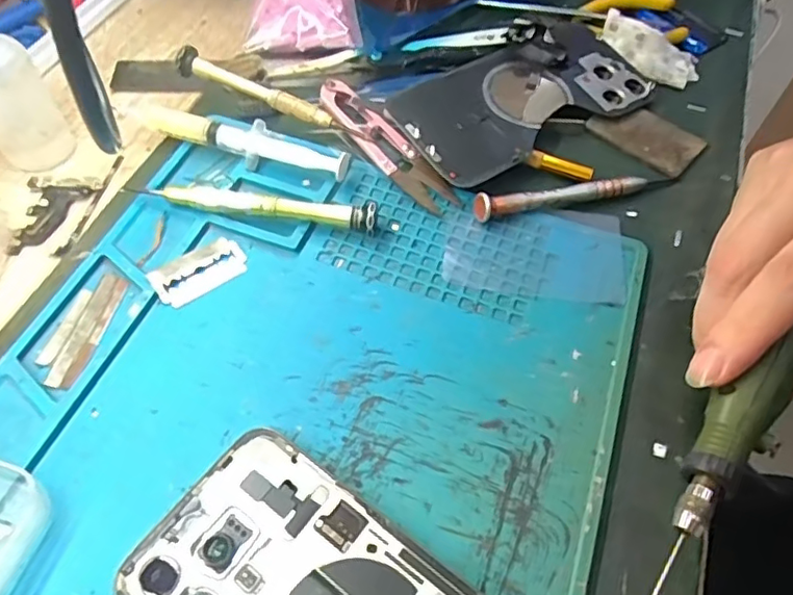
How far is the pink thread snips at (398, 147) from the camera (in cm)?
31.8
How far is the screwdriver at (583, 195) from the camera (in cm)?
30.5
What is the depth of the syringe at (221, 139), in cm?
31.5
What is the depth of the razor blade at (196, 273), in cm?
27.9
